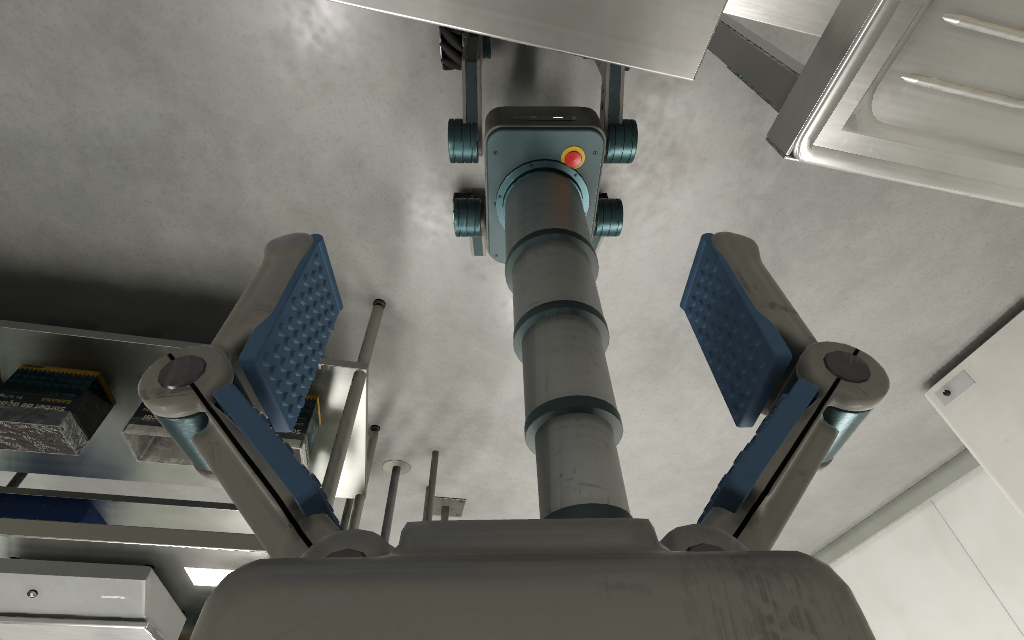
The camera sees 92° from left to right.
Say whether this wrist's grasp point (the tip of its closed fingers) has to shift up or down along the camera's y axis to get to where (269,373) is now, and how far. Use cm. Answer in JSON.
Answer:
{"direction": "down", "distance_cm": 2.5}

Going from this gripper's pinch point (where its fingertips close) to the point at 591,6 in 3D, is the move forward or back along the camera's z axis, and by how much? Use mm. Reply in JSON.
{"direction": "forward", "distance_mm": 267}

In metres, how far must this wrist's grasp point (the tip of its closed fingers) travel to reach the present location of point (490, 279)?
1.554

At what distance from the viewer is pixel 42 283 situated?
5.436 feet

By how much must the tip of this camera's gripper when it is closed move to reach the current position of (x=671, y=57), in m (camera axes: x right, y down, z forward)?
(0.137, -0.213, 0.294)

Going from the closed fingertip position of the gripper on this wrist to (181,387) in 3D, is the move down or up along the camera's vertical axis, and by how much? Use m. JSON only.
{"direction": "down", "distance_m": 0.026}

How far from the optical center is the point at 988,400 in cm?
183.8

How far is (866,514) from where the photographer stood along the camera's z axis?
2.900 meters

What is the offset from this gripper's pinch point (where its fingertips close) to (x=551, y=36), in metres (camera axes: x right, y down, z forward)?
(0.033, -0.224, 0.281)

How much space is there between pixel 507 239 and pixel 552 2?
0.518 metres

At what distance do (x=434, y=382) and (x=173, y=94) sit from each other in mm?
1255

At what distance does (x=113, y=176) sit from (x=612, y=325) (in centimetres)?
161.8

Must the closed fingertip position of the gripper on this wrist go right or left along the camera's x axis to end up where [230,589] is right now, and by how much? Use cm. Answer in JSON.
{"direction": "left", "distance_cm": 3.0}

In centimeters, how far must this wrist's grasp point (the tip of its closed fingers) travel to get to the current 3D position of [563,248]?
68.0

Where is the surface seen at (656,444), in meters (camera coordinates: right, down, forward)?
(0.688, 0.593, 2.369)

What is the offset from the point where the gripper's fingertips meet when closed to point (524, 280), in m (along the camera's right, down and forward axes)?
(0.019, -0.048, 0.641)

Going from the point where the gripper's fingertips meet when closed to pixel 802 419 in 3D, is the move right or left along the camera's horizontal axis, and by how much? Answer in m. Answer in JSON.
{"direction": "right", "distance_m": 0.050}

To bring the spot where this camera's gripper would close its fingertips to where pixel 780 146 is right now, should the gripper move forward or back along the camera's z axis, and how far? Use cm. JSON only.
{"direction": "forward", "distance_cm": 33.5}

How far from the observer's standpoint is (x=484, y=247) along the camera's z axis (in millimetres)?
1261

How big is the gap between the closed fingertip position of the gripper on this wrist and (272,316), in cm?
6.1
